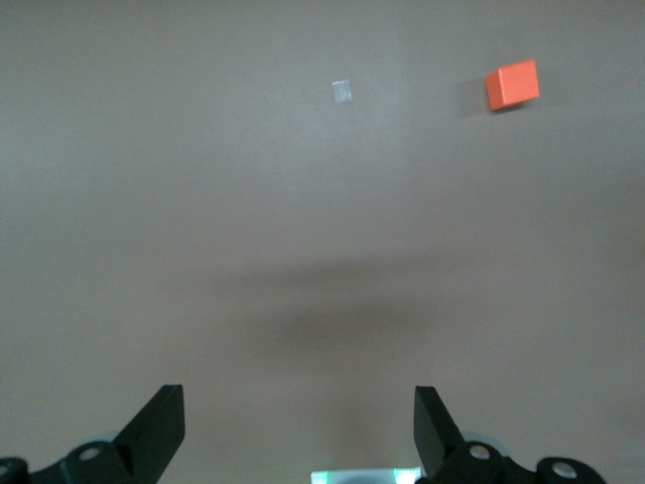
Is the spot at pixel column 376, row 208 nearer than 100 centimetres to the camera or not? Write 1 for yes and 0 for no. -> 1
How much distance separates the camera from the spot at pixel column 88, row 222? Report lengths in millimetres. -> 617 millimetres.
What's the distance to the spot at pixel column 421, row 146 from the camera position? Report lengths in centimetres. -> 58.3 centimetres.
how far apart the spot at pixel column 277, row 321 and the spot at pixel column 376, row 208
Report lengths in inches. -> 9.5 inches.
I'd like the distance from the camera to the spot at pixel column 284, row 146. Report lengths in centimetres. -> 58.9 centimetres.
